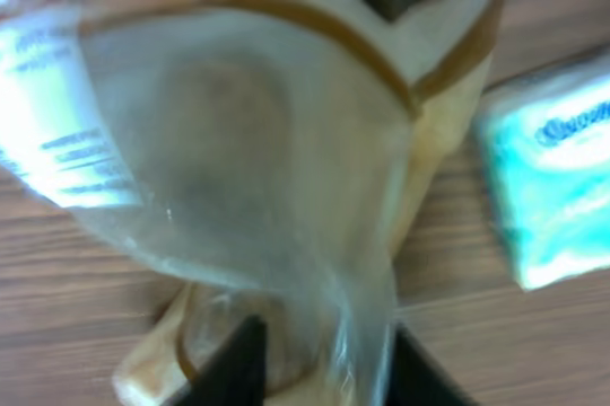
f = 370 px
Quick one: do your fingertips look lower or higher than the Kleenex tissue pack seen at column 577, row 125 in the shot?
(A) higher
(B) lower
(B)
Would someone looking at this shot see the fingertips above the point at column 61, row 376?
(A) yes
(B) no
(A)
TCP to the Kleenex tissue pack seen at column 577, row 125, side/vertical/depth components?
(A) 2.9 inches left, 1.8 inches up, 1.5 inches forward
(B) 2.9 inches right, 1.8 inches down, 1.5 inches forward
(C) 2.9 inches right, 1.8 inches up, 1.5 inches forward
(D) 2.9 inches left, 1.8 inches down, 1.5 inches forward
(C)
